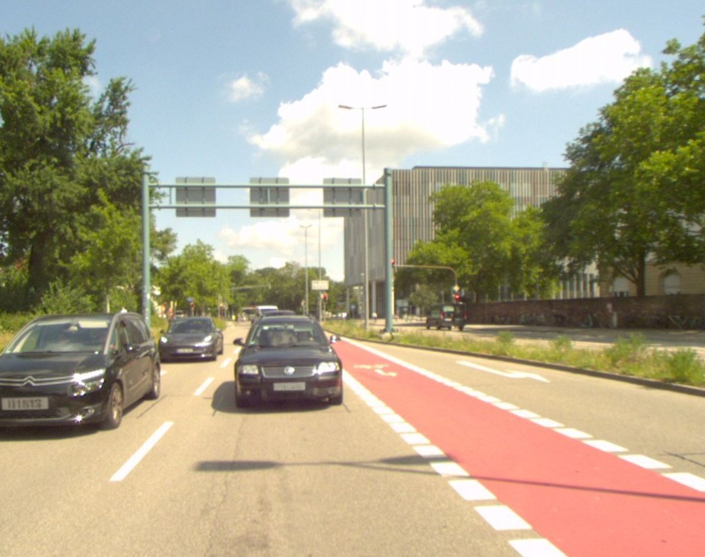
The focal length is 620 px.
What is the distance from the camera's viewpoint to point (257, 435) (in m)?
8.09

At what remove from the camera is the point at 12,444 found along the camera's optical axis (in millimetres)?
7651

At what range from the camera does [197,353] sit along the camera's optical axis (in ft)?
60.8

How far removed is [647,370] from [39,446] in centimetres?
1165

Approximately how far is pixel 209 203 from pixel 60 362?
19.8m

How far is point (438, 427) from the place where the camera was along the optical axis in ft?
28.3

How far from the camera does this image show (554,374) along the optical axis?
47.5 ft

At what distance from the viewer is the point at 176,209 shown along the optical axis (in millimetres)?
26433

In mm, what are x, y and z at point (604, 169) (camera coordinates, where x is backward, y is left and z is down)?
(-45591, -16782, -7252)

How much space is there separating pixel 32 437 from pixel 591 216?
124 feet

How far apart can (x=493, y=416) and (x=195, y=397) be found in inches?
223

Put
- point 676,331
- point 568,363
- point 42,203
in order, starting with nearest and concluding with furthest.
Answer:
point 568,363 → point 42,203 → point 676,331

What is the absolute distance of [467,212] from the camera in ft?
230

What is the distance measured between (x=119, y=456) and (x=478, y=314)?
62060mm

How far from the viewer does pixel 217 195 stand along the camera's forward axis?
89.0 ft

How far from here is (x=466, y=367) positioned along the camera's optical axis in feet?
54.3

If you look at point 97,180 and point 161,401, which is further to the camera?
point 97,180

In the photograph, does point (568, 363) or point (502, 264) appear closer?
point (568, 363)

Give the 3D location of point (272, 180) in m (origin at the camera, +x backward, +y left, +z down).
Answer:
(-27.56, 3.76, -4.32)

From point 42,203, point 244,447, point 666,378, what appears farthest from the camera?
point 42,203

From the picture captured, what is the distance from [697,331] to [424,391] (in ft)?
104

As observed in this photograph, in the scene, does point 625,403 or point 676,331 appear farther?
point 676,331

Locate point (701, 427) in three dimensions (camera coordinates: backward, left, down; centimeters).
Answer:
(-860, -445, 196)
